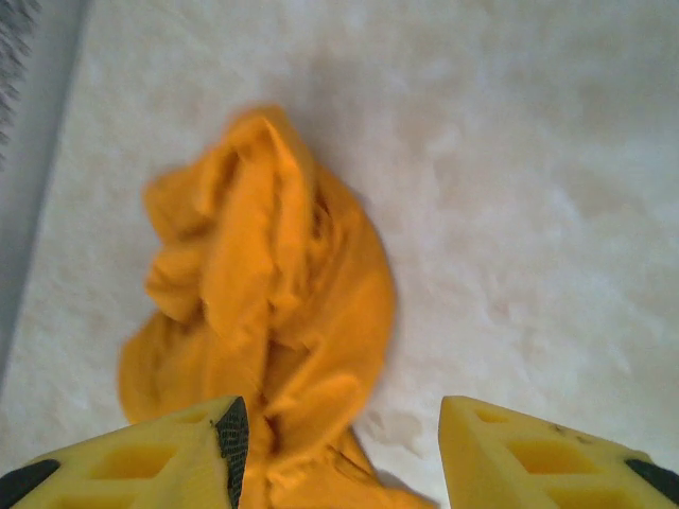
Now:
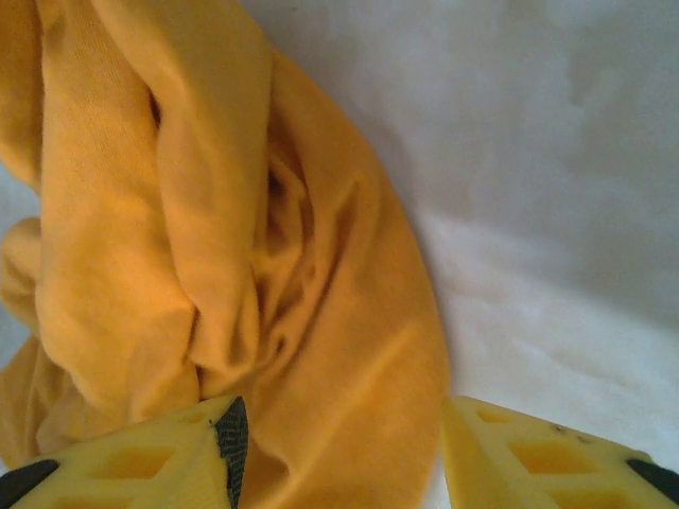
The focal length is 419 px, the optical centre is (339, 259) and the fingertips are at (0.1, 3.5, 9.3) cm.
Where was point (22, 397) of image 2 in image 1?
[145, 351]
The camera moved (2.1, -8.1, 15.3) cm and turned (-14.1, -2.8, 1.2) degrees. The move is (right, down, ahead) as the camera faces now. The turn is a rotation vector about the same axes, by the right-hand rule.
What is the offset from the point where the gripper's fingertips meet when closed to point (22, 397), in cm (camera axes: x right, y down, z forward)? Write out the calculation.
Match in image 1: (145, 351)
Lens distortion: small
Without the rotation = (145, 351) rotated by (14.1, 2.8, -1.2) degrees = (174, 249)
Disparity in x = 174 - 22 = 152 px
Pixels from centre = 174 - 339 = -165 px
Depth = (focal length · move right - pixels from centre · move ahead) / disparity = (419 · 2.1 - (-165) · 15.3) / 152 = (879.9 - (-2524.5)) / 152 = 3404.4 / 152 = 22.4 cm
Right of the camera ≈ -17.2 cm
Down from the camera ≈ 7.5 cm
From the fingertips = (right, down, depth) - fingertips = (-17.2, 7.5, 22.4) - (0.1, 3.5, 9.3) = (-17.3, 4.0, 13.1) cm
If I closed now, would that point be between the fingertips? no
